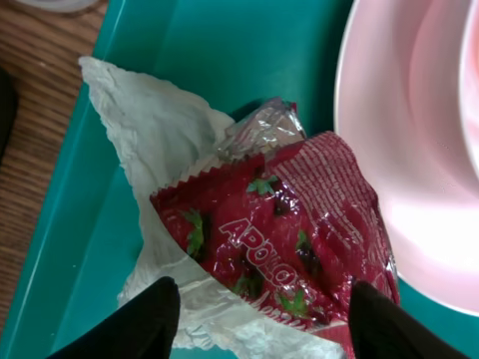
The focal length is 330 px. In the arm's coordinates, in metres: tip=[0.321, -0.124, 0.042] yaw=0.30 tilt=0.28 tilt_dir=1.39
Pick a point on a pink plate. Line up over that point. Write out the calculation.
Pink plate: at (469, 262)
Spot straight below the gripper: (261, 292)
Gap right in the image: about 0.102 m
Gap up in the image: about -0.015 m, ignoring height (the point only appears above the landing spot because of the viewpoint)
Image right, in the arm's axes = (cos(yaw), sin(yaw)) = (cos(0.30), sin(0.30)) = (0.955, 0.296)
Image up, in the arm's axes = (-sin(yaw), cos(yaw)) = (-0.296, 0.955)
Move = gap right * image right + gap up * image up = 0.102 * (0.955, 0.296) + (-0.015) * (-0.296, 0.955) = (0.102, 0.016) m
Target = tip + move = (0.321, -0.124) + (0.102, 0.016) = (0.423, -0.108) m
Distance to move = sqrt(0.102^2 + 0.016^2) = 0.103 m
Already lined up (within 0.02 m)? 0.103 >= 0.02, so no
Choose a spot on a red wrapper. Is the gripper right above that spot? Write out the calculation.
Red wrapper: at (274, 219)
Spot straight below the gripper: (261, 292)
Gap right in the image: about 0.005 m
Gap up in the image: about 0.022 m
Image right, in the arm's axes = (cos(yaw), sin(yaw)) = (cos(0.30), sin(0.30)) = (0.955, 0.296)
Image up, in the arm's axes = (-sin(yaw), cos(yaw)) = (-0.296, 0.955)
Move = gap right * image right + gap up * image up = 0.005 * (0.955, 0.296) + 0.022 * (-0.296, 0.955) = (-0.002, 0.022) m
Target = tip + move = (0.321, -0.124) + (-0.002, 0.022) = (0.319, -0.102) m
Distance to move = sqrt((-0.002)^2 + 0.022^2) = 0.022 m
Lined up (within 0.02 m)? 0.022 >= 0.02, so no
